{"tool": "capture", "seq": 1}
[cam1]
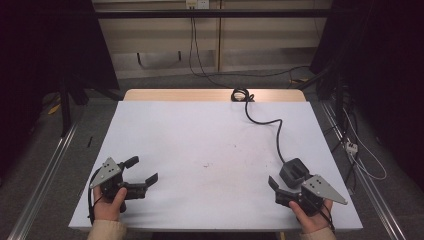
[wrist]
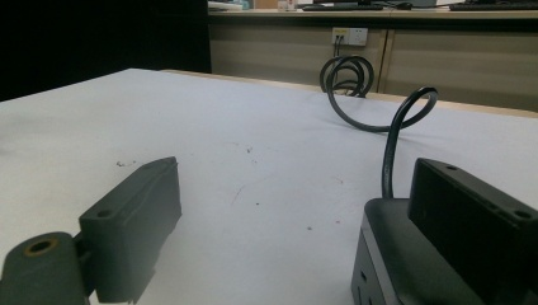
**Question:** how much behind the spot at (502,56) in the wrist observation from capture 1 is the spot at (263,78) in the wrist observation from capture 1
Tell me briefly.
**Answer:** My estimate is 560 millimetres.

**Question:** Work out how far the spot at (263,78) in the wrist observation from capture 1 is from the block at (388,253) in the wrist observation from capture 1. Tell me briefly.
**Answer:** approx 1734 millimetres

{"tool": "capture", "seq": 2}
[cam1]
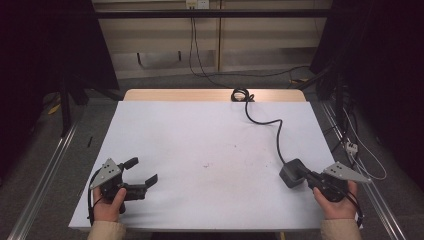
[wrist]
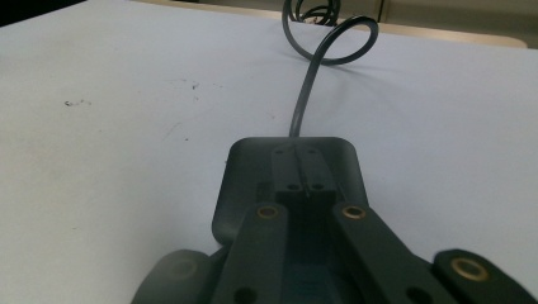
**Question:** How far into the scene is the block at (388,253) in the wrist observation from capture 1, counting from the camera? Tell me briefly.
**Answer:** It's 101 millimetres away.

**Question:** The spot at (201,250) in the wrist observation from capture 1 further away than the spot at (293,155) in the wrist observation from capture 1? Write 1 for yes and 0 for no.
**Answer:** 0

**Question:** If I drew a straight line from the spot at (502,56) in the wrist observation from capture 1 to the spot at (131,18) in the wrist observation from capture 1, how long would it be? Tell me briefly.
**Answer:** About 1554 millimetres apart.

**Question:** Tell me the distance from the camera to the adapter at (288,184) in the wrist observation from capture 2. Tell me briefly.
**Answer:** It's 84 millimetres away.

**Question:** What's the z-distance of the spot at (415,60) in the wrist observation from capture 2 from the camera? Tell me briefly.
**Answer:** The depth is 315 millimetres.

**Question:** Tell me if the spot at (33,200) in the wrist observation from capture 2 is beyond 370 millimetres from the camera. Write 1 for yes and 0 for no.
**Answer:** 0

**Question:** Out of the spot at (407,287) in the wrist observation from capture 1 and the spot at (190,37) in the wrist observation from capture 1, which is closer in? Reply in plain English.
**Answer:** The spot at (407,287) in the wrist observation from capture 1, I think.

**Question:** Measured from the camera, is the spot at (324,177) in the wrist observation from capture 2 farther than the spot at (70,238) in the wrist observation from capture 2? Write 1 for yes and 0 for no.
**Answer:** 0

